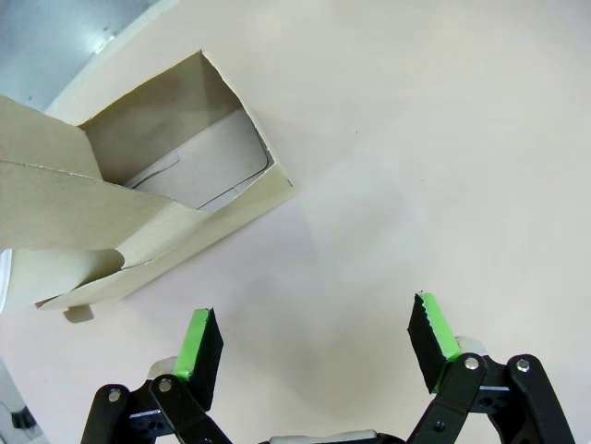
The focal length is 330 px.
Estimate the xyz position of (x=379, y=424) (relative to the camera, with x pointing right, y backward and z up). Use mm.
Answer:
(66, -223, -152)

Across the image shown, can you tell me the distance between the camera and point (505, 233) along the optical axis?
21.9cm

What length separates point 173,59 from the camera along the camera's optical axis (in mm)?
265

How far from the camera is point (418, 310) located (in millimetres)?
129

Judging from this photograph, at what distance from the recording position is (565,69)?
0.21m

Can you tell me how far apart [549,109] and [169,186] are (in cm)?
33.1

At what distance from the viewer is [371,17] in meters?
0.24

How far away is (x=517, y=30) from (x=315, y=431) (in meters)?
0.39

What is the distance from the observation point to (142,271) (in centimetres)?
20.9

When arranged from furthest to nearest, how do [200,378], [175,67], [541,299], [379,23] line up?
1. [379,23]
2. [541,299]
3. [175,67]
4. [200,378]

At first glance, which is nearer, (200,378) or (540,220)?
(200,378)

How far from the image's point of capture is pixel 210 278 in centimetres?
24.8

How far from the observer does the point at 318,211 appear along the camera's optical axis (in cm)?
24.0

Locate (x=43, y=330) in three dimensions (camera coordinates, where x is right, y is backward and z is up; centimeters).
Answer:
(-26.6, -27.1, -10.9)

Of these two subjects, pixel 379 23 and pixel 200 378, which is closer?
pixel 200 378

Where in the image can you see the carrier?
[166, 186]

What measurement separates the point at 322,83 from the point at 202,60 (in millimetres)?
105

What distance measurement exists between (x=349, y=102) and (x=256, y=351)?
20.1cm
